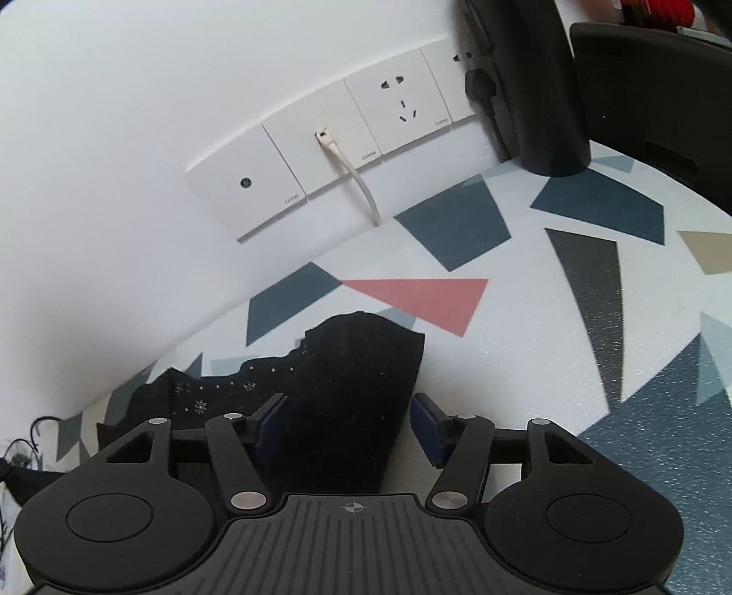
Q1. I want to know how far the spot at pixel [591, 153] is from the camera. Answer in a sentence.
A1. The estimated depth of the spot at pixel [591, 153] from the camera is 272 mm.

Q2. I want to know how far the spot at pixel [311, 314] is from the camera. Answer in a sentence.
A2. The estimated depth of the spot at pixel [311, 314] from the camera is 301 mm.

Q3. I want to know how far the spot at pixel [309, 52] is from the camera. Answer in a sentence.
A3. The estimated depth of the spot at pixel [309, 52] from the camera is 238 mm.

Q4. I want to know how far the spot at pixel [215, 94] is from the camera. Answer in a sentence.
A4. The estimated depth of the spot at pixel [215, 94] from the camera is 243 mm.

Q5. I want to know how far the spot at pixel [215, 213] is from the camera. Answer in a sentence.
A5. The estimated depth of the spot at pixel [215, 213] from the camera is 311 mm.

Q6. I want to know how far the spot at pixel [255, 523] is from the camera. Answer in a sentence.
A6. The estimated depth of the spot at pixel [255, 523] from the camera is 50 mm.

